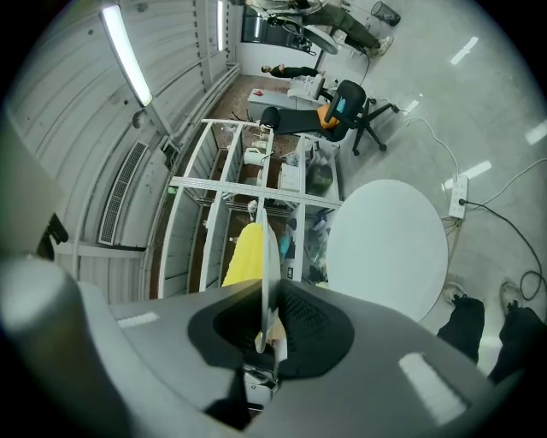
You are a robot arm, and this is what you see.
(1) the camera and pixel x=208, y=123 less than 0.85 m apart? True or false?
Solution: false
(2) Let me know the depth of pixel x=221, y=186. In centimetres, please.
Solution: 115.1 cm
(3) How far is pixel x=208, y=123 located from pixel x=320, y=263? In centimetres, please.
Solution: 213.3 cm
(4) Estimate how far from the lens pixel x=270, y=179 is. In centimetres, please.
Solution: 191.4 cm
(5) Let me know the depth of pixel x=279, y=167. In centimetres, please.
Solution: 200.2 cm
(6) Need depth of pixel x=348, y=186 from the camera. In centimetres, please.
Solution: 134.1 cm
